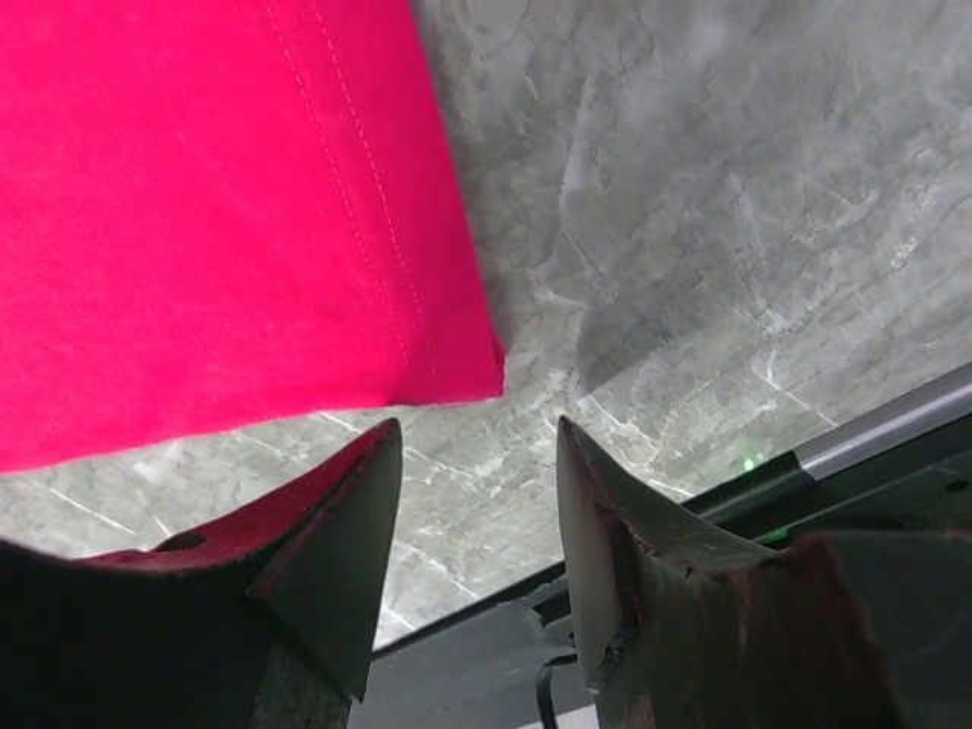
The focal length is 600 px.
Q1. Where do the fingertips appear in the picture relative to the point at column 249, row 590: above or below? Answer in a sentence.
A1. In the picture, the fingertips are above the point at column 249, row 590.

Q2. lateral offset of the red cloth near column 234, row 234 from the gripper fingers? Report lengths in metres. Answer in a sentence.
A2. The side-to-side move that centers the gripper on the red cloth near column 234, row 234 is 0.049m left.

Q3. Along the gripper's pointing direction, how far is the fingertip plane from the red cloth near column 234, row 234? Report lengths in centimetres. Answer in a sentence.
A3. Along the gripper's pointing direction, the red cloth near column 234, row 234 lies ahead of the fingertips by 1.6cm.

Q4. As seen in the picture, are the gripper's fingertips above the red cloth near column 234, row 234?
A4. No.

